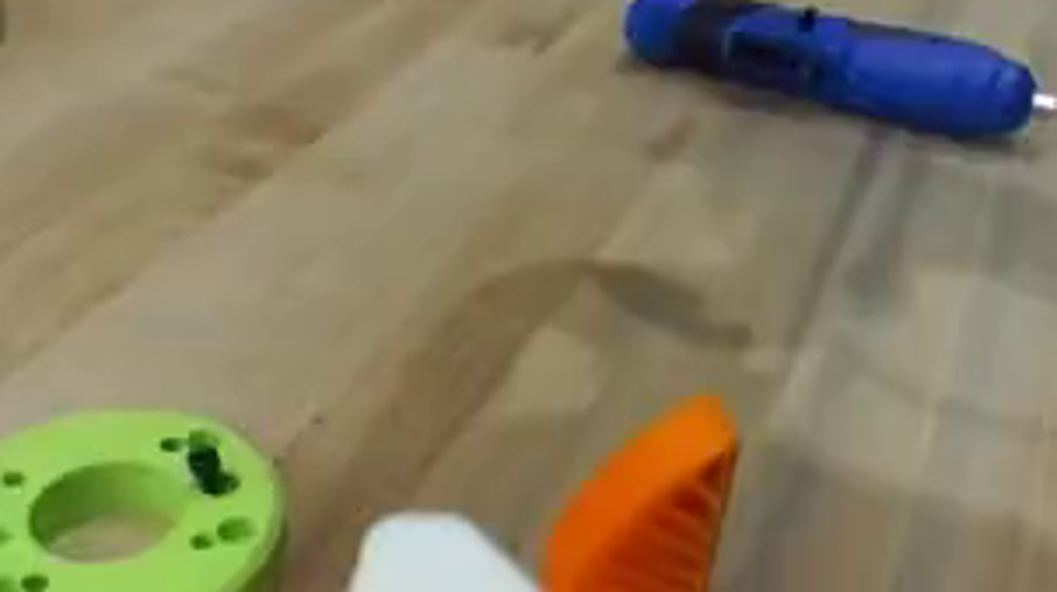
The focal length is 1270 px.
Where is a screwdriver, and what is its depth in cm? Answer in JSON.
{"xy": [918, 78], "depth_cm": 61.1}
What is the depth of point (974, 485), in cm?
43.2
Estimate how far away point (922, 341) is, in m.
0.49
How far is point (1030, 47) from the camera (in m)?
0.75
